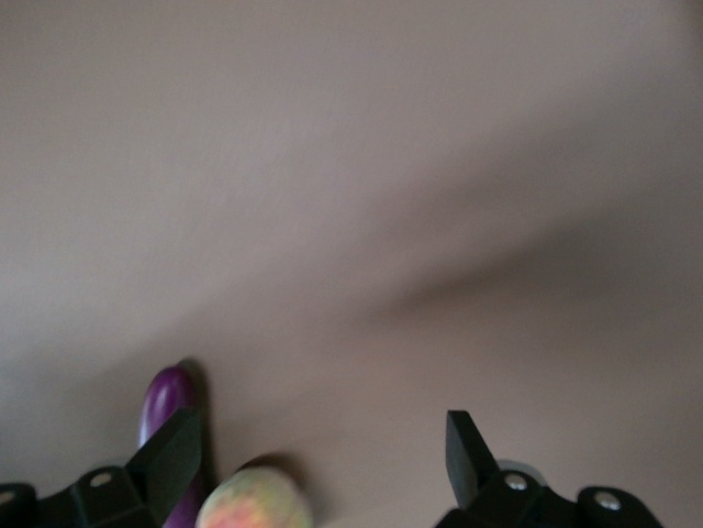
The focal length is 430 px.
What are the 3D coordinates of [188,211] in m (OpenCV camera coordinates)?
(-0.116, -0.038, 0.296)

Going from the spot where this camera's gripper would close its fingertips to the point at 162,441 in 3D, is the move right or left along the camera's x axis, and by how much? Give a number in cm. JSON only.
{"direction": "left", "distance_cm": 4.6}

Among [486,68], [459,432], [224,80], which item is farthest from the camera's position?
[224,80]

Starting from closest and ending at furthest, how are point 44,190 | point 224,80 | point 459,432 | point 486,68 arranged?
1. point 459,432
2. point 486,68
3. point 224,80
4. point 44,190

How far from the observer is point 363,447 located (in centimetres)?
32.0

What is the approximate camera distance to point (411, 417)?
310 mm

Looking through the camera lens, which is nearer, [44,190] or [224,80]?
[224,80]

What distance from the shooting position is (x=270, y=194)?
286mm

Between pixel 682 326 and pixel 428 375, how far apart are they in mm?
166

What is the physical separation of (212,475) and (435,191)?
28.3 cm

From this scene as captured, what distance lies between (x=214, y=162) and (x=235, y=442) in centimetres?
21.4

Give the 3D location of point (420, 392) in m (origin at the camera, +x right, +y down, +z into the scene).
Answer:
(0.047, 0.091, 0.304)

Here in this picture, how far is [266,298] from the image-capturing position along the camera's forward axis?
11.93 inches

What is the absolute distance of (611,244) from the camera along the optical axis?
0.27 meters

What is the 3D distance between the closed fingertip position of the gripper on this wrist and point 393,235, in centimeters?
14.7

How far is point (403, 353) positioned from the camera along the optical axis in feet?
0.98

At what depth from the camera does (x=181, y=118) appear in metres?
0.28

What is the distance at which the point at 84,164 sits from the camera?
297 mm

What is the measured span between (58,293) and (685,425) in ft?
1.51

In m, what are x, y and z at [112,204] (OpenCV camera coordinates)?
(-0.173, -0.044, 0.301)

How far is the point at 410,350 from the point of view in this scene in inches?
11.74

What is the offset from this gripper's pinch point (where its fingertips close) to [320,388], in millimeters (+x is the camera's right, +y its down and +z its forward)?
(-14, 31, 149)

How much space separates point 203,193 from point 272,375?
14.0cm

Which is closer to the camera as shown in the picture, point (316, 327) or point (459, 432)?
point (459, 432)

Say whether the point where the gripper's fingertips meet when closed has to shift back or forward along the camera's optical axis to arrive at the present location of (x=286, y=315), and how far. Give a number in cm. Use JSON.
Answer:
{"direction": "forward", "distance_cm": 14.0}

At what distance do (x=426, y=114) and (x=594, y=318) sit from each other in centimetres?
17.1

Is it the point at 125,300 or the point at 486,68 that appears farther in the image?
the point at 125,300
